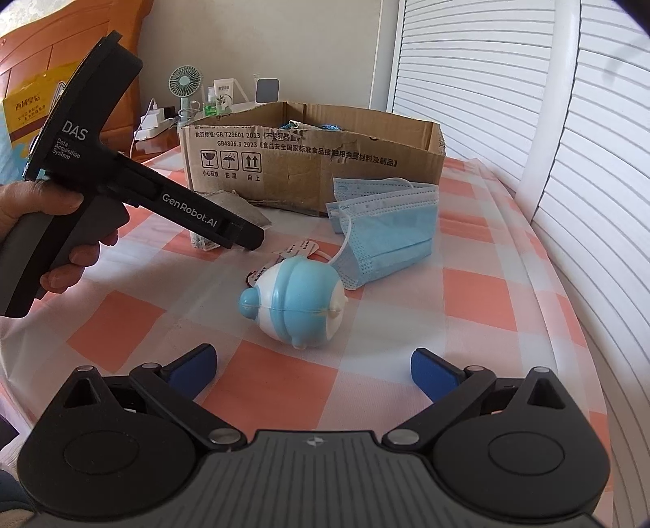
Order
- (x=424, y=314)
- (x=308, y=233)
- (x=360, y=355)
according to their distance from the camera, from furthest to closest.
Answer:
(x=308, y=233)
(x=424, y=314)
(x=360, y=355)

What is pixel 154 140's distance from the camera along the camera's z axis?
2.317 feet

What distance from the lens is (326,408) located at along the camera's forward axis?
132mm

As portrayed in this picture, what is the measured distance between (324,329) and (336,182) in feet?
0.459

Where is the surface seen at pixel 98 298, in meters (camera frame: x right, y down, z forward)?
(-0.156, 0.014, 0.179)

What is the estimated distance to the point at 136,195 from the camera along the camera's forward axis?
13.5cm

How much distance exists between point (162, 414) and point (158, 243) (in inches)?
8.06

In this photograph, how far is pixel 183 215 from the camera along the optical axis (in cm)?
15.2

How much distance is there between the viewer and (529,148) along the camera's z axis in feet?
1.194

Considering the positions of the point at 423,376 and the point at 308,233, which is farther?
the point at 308,233

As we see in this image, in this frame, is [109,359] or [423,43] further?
[423,43]

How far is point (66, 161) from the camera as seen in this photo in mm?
105

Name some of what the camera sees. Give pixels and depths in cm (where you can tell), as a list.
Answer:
- blue face mask (385, 223): 20.4 cm
- pouch (248, 213)

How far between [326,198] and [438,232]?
0.354 ft

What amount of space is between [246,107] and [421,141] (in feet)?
2.158

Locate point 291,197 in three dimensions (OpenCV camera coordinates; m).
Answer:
(-0.020, -0.074, 0.268)

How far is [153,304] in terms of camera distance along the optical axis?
178 millimetres

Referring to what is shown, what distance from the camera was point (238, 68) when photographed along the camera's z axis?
0.824 metres
